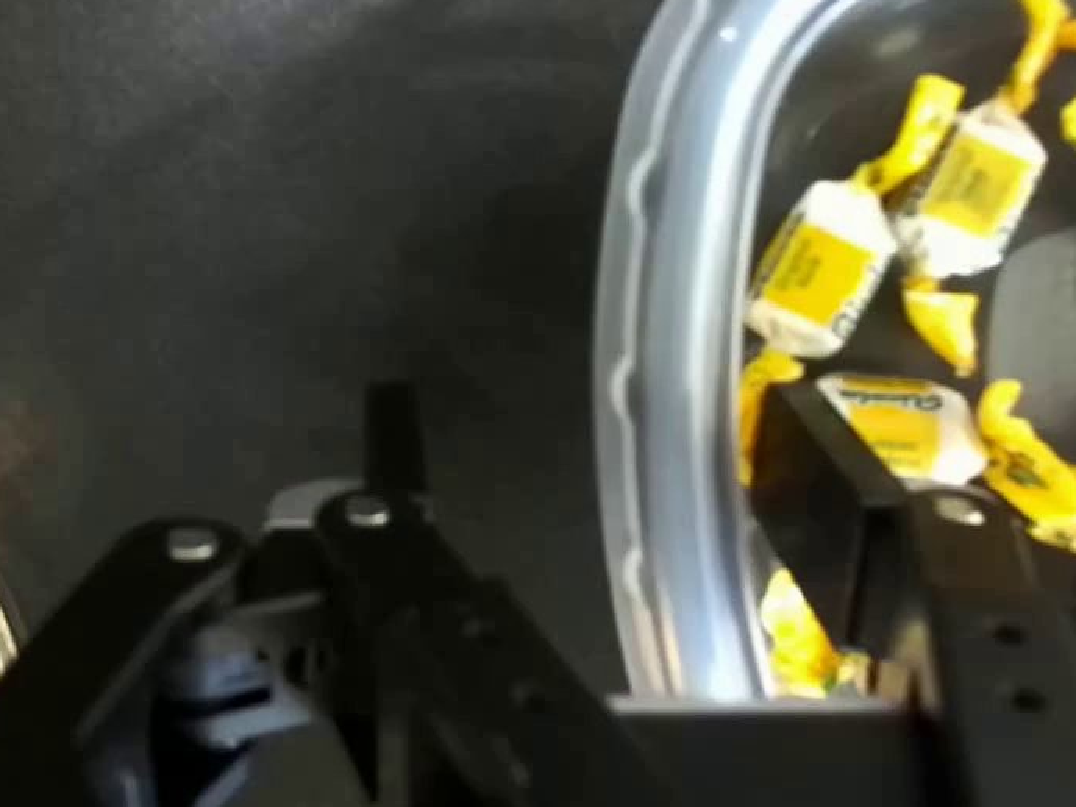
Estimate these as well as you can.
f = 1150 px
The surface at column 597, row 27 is 0.0 inches above the tabletop.
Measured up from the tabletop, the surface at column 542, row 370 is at 0.0 inches.
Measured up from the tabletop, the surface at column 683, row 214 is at 2.1 inches.
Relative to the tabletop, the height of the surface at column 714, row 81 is 2.1 inches.
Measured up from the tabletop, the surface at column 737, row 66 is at 2.1 inches.
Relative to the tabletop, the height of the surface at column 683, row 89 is 2.1 inches.
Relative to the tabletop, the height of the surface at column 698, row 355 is 2.1 inches.
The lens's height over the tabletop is 7.2 inches.
